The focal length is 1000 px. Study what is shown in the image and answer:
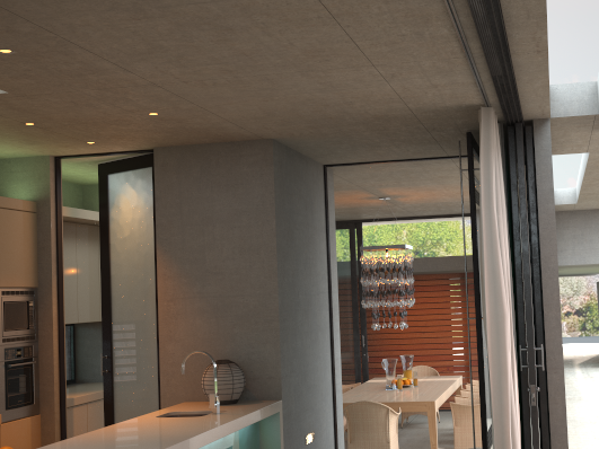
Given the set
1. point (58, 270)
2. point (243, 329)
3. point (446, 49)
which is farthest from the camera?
point (58, 270)

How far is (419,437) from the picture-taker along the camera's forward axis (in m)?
13.6

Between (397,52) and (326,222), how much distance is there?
14.6ft

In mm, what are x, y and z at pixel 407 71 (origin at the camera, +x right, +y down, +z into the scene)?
(619, -874, 5670)

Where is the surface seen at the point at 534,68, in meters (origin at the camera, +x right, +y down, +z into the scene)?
(1.35, -0.90, 5.68)

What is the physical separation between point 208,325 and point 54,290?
1.38 meters

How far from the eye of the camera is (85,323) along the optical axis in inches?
412

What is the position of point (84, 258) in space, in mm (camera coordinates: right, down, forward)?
(-2054, 329, 9662)

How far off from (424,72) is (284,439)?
3.39 meters

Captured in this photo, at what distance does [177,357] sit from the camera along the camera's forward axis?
7998 millimetres

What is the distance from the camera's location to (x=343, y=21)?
4.60 meters

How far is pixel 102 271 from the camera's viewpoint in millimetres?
8871

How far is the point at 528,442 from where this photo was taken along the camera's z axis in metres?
7.24

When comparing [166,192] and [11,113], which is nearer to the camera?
[11,113]

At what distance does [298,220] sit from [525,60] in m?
3.45

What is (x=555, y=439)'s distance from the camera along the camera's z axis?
23.7 feet

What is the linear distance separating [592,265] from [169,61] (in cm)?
1421

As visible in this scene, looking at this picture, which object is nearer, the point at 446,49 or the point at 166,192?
the point at 446,49

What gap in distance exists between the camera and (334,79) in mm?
5818

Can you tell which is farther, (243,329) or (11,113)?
(243,329)

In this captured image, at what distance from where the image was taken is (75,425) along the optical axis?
28.9 feet

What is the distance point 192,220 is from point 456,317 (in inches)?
505

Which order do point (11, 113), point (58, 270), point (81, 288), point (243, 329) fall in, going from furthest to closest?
point (81, 288) > point (58, 270) > point (243, 329) > point (11, 113)
